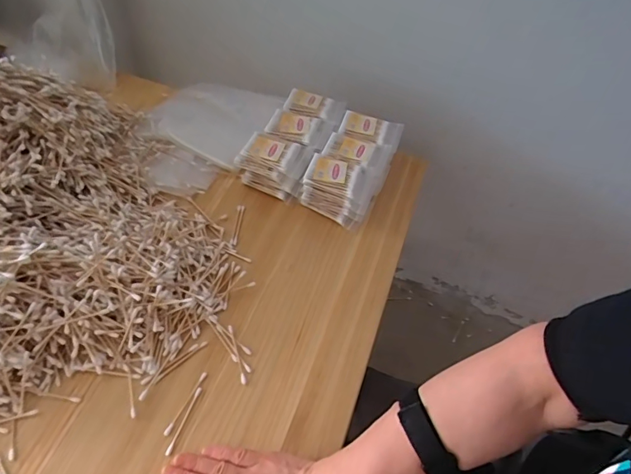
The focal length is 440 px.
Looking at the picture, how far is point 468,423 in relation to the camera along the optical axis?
0.337 meters

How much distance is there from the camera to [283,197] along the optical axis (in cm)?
59.7

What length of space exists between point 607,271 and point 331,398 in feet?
1.999

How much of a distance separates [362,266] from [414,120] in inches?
11.25

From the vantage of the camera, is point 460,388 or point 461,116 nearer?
point 460,388

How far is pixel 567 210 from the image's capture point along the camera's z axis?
712mm

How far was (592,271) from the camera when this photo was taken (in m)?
0.792

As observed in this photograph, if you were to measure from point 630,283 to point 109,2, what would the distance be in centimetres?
107.3

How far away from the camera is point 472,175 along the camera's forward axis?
70.6 cm

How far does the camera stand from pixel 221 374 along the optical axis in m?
0.473

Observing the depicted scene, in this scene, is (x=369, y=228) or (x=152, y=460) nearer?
(x=152, y=460)

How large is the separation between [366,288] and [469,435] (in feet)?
0.752

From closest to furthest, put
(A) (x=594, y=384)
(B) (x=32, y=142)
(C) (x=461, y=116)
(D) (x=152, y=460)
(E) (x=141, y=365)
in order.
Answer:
1. (A) (x=594, y=384)
2. (D) (x=152, y=460)
3. (E) (x=141, y=365)
4. (B) (x=32, y=142)
5. (C) (x=461, y=116)

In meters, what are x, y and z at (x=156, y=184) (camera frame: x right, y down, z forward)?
(-0.218, -0.072, 0.598)

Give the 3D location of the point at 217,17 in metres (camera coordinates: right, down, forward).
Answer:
(-0.179, -0.400, 0.798)

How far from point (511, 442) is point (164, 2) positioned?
34.78 inches

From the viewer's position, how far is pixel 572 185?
672mm

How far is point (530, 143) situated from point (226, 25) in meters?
0.560

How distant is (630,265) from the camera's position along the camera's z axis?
763mm

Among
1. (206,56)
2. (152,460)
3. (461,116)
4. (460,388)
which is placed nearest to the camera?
(460,388)

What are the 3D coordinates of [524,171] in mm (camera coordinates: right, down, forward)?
(322, -101, 675)

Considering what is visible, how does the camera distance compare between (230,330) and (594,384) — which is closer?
(594,384)

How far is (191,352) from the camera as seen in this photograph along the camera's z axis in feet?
1.586
